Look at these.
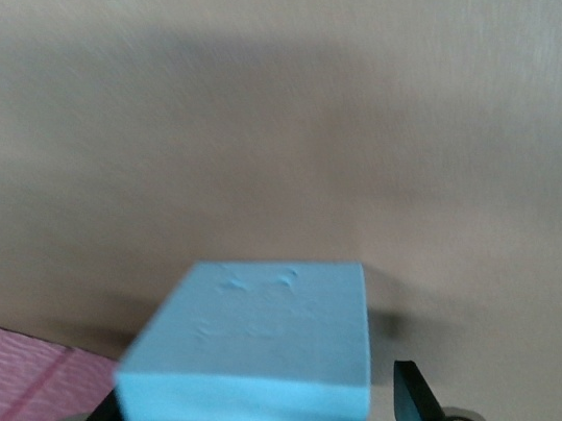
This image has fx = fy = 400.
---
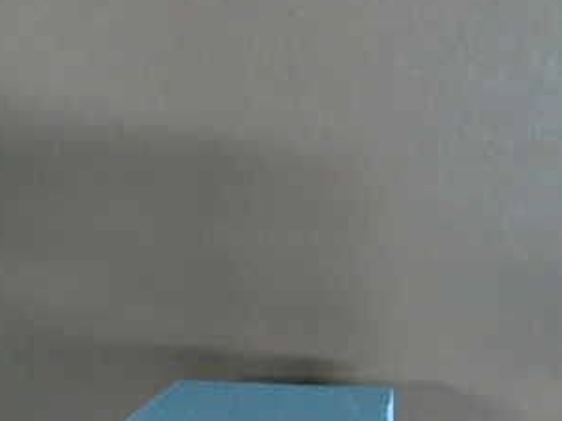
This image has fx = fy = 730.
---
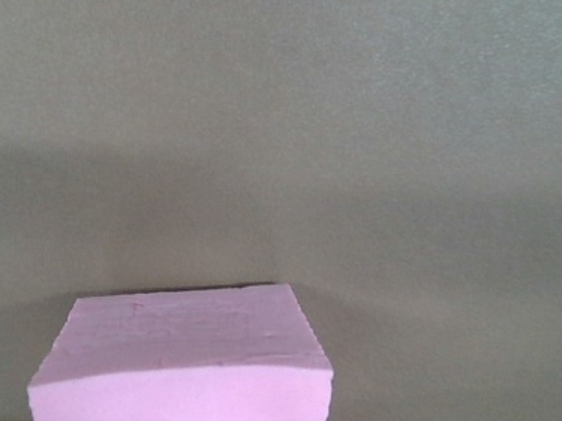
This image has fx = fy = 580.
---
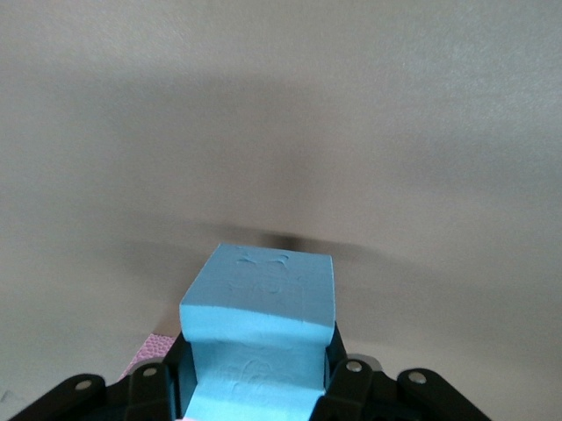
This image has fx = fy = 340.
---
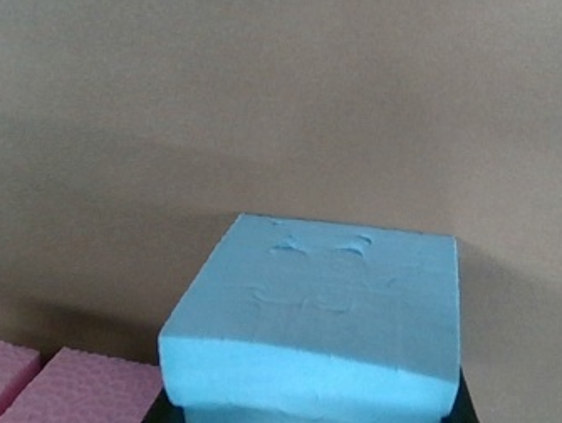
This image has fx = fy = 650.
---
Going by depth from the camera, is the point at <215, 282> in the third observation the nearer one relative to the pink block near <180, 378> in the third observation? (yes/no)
no
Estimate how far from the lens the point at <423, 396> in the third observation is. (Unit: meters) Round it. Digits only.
0.20
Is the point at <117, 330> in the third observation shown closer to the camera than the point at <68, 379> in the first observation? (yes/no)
yes
